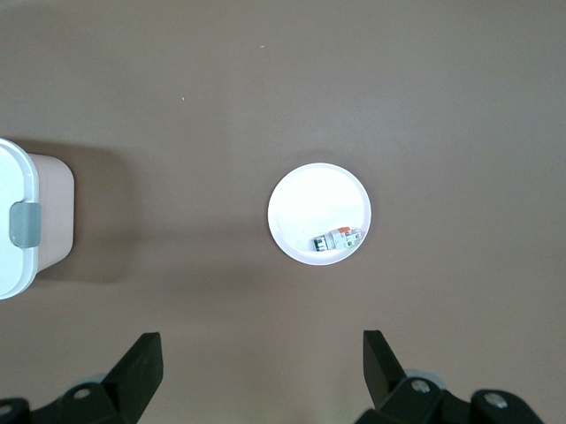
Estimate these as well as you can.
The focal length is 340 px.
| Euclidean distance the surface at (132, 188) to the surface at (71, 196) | 4.2 inches |
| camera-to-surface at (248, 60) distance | 23.7 inches |
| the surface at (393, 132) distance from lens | 24.2 inches |
